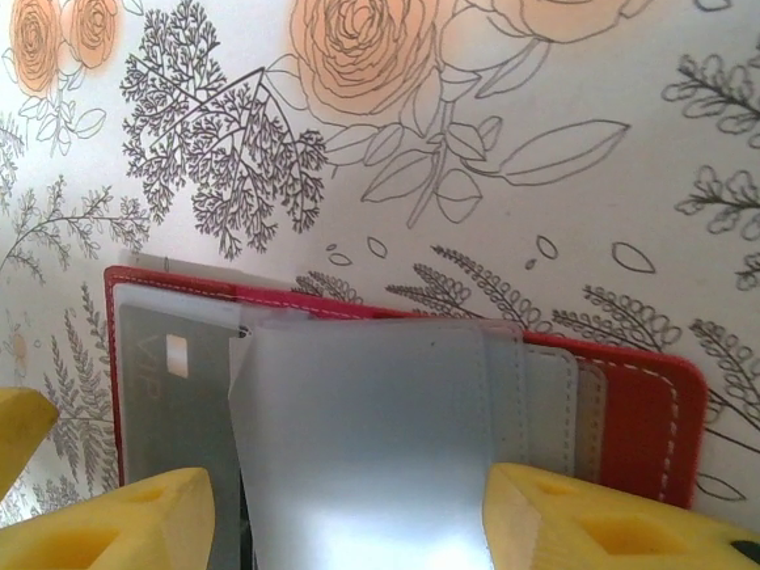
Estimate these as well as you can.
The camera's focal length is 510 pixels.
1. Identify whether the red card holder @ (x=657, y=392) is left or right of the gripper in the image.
From what I can see, right.
